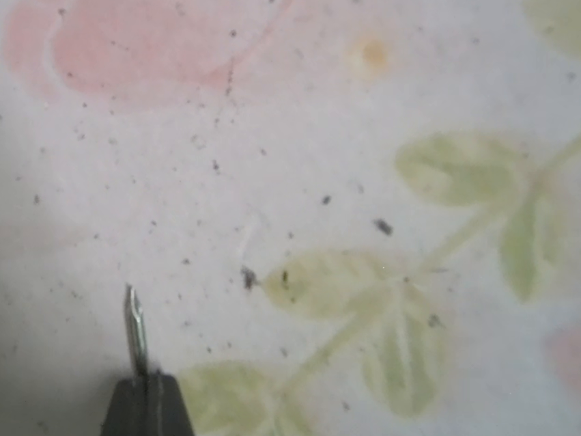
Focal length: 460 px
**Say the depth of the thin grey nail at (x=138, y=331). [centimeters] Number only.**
9.7

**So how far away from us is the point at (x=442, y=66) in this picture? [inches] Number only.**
4.0

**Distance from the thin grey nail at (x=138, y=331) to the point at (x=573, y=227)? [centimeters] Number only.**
9.0

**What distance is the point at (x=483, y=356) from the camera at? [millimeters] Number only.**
115

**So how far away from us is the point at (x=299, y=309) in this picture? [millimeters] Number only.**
104

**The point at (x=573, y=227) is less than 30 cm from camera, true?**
yep

